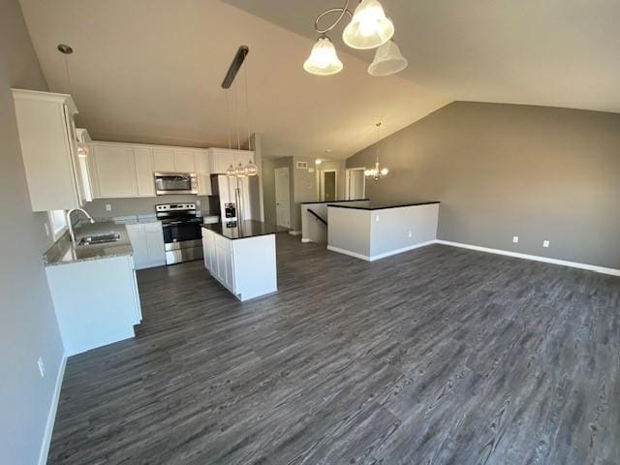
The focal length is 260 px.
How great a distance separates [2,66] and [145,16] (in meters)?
1.50

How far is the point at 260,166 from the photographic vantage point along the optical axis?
575 cm

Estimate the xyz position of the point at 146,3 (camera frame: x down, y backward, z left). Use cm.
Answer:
(-232, -260, 165)

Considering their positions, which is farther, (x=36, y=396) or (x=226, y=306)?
(x=226, y=306)

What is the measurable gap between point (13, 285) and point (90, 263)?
104 centimetres

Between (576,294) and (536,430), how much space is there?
306 cm

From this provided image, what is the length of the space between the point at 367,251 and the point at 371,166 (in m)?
3.93

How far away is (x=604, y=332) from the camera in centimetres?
270

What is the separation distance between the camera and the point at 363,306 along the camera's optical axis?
3.33m

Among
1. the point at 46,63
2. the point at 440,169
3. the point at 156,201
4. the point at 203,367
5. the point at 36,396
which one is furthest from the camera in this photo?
the point at 440,169

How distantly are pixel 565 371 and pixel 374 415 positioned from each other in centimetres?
176

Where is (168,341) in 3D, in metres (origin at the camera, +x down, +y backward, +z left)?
(1.13, -2.66, 1.47)

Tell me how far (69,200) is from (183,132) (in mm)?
3418

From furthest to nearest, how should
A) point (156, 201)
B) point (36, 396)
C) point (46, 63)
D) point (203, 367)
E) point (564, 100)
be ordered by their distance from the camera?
point (156, 201), point (564, 100), point (46, 63), point (203, 367), point (36, 396)

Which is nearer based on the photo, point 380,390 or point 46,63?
point 380,390

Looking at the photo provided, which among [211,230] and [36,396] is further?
[211,230]

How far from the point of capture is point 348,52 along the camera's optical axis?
3.55m

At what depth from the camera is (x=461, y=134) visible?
6016mm

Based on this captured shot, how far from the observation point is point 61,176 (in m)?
2.25

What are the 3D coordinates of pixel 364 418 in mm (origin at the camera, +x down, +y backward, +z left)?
(1278, -1766, -377)

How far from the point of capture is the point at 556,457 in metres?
1.51

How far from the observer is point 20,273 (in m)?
1.68

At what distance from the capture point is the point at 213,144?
19.5ft
